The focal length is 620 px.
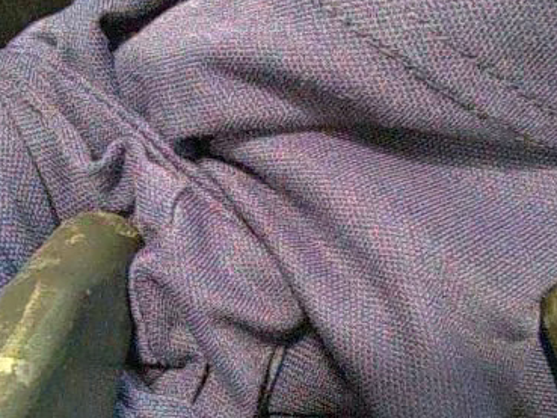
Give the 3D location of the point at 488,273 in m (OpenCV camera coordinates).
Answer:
(0.029, 0.009, 0.085)

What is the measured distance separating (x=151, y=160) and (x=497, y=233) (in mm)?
53

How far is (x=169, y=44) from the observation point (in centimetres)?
9.5

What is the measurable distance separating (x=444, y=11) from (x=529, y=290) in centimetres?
4.0

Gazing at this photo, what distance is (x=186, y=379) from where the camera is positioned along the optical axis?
98 millimetres

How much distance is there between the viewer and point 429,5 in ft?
0.261

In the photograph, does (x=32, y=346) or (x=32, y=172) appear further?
(x=32, y=172)

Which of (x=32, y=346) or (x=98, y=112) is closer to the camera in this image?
(x=32, y=346)

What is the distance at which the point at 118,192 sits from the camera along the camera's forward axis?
10.0 cm

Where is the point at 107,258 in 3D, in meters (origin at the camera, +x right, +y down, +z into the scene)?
(-0.024, 0.007, 0.086)

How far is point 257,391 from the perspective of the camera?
9.4cm

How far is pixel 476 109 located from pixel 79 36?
0.068 metres

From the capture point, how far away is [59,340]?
0.220ft

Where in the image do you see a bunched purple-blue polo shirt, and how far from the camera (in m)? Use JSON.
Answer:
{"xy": [403, 172], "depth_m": 0.090}

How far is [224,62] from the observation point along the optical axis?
8.9cm

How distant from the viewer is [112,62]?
4.20 inches

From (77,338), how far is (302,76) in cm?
4.4
